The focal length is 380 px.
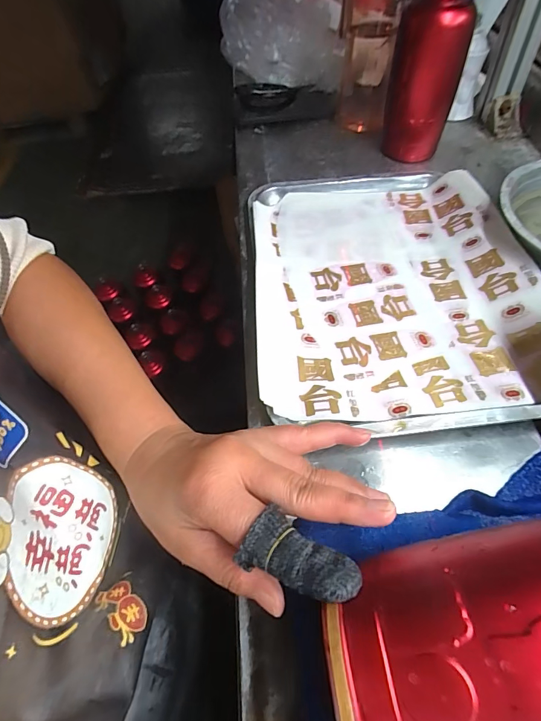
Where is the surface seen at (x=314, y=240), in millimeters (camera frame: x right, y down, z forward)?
(52, -137, 434)

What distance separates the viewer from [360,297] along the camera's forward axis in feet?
1.247

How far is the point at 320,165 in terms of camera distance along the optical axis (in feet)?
1.738

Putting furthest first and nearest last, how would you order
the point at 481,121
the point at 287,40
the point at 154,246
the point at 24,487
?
the point at 154,246 → the point at 287,40 → the point at 481,121 → the point at 24,487

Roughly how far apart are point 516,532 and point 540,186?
0.427 metres

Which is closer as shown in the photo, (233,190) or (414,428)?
(414,428)

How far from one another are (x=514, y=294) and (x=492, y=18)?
649 millimetres

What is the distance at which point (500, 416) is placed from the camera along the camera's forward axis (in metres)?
0.282

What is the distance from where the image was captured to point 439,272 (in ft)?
1.298

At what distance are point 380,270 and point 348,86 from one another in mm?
469

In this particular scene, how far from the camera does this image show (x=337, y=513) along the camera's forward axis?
19.0 centimetres

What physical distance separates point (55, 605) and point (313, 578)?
0.139 meters

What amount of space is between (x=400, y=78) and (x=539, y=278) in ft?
1.022

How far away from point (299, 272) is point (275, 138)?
1.045 ft

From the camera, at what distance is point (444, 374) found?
323 mm

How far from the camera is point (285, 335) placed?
34.8 centimetres

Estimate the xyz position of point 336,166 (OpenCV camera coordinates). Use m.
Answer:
(0.093, -0.270, 0.528)

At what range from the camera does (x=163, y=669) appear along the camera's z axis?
240 mm

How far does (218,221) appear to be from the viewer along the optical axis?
1.486m

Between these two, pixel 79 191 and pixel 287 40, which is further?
pixel 79 191

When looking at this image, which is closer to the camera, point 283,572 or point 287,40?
point 283,572

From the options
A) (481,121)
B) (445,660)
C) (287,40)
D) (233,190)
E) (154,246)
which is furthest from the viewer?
(154,246)

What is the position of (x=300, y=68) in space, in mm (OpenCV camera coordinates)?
(57, -526, 688)
